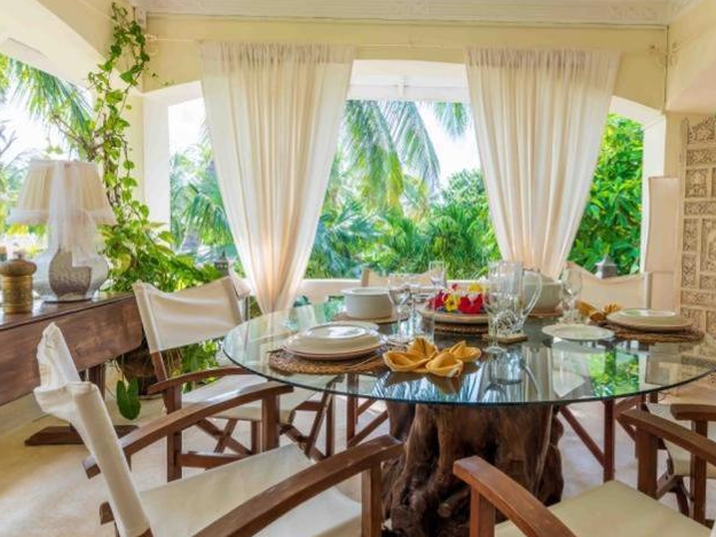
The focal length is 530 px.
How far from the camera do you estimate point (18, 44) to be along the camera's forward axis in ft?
11.9

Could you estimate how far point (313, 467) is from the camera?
114 centimetres

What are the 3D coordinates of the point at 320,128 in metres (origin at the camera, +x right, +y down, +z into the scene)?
(-0.24, -1.00, 3.83)

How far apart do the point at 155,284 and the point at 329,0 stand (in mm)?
2182

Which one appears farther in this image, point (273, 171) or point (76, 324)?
point (273, 171)

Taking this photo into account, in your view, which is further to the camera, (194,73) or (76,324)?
(194,73)

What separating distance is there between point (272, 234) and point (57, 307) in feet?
4.84

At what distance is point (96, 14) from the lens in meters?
3.49

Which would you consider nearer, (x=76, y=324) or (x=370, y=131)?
(x=76, y=324)

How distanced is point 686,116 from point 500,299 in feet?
10.0

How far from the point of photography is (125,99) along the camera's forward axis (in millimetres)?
3934

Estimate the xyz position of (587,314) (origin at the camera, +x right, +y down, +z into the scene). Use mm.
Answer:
(900, 180, 1984)

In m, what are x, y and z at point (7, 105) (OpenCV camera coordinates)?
(-2.66, -1.28, 4.57)

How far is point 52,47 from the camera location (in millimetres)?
3567

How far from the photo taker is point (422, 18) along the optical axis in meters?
3.62

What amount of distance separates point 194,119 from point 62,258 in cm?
625

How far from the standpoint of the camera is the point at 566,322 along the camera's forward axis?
1846 mm

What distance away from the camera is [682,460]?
1448 mm

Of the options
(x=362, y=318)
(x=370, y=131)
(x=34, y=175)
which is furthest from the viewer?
(x=370, y=131)

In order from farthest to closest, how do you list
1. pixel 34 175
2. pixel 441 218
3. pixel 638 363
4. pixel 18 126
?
1. pixel 441 218
2. pixel 18 126
3. pixel 34 175
4. pixel 638 363

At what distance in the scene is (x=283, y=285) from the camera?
13.0ft

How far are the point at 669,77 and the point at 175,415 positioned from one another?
12.2ft

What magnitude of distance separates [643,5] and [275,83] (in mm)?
2611
